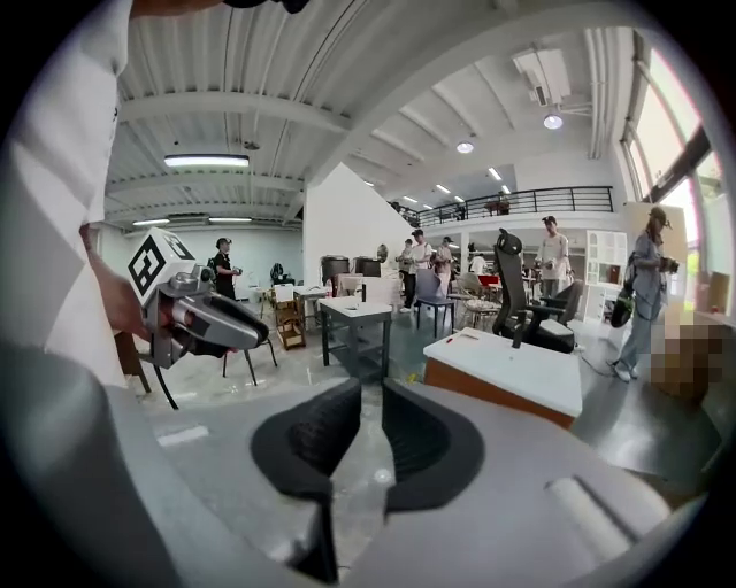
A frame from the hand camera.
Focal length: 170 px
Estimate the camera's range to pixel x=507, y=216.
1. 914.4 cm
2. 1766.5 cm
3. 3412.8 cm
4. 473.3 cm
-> 4
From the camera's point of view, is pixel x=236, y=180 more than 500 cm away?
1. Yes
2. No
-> 2
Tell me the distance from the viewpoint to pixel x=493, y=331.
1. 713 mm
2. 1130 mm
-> 2
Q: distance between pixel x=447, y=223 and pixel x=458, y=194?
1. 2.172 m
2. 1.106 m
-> 1
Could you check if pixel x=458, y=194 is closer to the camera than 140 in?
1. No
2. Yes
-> 1
